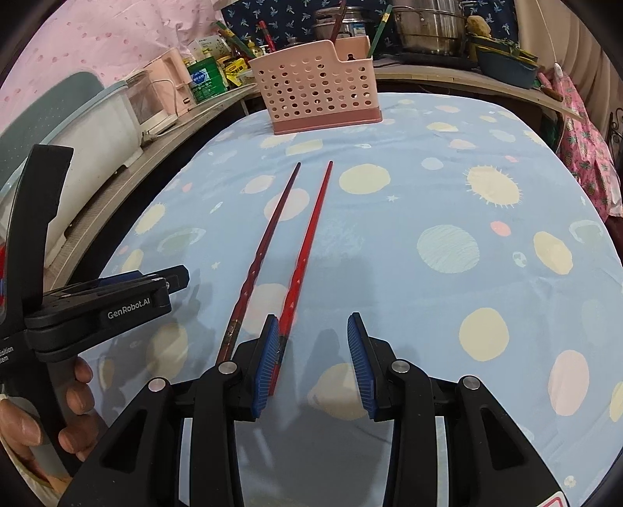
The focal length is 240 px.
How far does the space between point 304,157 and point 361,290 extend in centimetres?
20.6

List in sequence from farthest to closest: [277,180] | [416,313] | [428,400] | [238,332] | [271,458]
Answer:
[277,180] > [238,332] > [416,313] > [271,458] > [428,400]

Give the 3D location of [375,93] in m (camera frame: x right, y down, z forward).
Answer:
(0.095, -0.258, 0.294)

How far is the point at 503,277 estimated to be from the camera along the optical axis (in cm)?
13.3

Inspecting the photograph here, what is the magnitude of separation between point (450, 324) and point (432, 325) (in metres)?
0.012

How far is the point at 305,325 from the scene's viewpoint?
154mm

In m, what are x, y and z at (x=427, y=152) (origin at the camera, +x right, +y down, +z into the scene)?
(0.135, -0.130, 0.242)

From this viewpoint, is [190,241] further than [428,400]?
Yes

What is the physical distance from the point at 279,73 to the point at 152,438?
16.35 inches

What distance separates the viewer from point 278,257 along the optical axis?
0.196m

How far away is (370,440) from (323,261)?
12.8 cm

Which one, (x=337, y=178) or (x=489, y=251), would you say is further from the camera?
(x=337, y=178)

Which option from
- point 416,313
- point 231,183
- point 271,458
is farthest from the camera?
point 231,183

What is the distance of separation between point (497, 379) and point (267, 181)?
0.293m

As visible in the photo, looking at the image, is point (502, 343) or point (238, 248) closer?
point (502, 343)

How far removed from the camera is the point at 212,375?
2.80 inches

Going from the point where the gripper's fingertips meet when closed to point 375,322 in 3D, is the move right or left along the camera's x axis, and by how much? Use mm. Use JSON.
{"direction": "right", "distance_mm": 38}

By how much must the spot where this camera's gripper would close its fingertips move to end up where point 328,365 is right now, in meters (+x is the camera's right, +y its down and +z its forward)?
(0.008, 0.025, 0.005)

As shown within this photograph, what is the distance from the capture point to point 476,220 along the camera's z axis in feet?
0.552

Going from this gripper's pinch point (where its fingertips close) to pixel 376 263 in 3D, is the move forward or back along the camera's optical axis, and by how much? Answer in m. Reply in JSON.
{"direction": "forward", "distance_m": 0.041}

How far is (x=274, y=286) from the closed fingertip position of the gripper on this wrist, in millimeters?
61

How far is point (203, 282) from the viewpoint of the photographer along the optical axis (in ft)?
0.662

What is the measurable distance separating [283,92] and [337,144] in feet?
0.464

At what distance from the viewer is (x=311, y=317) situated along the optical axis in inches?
6.17

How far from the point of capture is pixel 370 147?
27.0 centimetres

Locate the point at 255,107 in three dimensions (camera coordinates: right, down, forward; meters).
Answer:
(-0.190, -0.510, 0.664)

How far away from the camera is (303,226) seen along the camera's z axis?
212 millimetres
